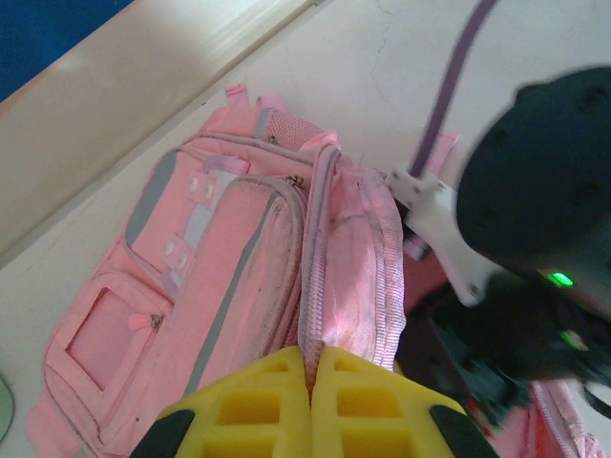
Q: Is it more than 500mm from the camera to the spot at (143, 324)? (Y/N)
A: N.
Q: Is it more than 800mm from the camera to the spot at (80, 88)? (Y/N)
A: N.
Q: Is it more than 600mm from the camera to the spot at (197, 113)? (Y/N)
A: N.
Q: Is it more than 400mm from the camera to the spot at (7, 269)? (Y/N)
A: Y.
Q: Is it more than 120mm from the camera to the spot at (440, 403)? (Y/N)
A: N.
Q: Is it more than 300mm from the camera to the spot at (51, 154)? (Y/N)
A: Y.
